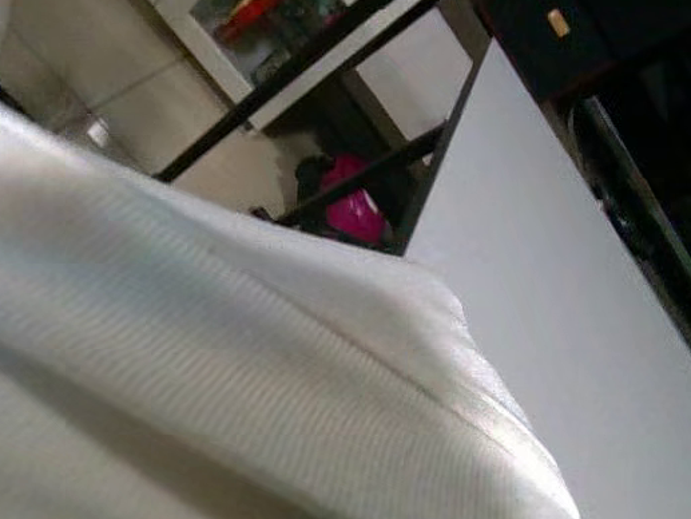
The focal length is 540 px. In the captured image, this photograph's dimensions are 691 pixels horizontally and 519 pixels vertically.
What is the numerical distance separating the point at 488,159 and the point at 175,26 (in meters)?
0.930

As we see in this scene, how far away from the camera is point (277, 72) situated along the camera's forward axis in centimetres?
63.1

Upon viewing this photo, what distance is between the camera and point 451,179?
43.1cm

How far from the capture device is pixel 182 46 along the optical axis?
124.3 cm

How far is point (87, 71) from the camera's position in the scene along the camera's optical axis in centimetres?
102.4

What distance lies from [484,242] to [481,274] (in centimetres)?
3.6

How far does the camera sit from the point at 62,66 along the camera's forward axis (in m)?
0.986

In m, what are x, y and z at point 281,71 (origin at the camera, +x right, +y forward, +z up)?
(-0.077, 0.627, 0.223)

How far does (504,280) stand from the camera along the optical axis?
0.442 m

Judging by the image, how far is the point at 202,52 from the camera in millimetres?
1189

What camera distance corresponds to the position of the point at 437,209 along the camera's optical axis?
0.395m

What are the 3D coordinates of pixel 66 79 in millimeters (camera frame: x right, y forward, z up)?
(-533, 982, 342)

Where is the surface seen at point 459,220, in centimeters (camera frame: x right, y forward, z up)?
(8.6, 41.6, 3.0)

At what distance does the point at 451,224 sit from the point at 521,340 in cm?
10.8

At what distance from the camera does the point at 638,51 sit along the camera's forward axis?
95.0 cm
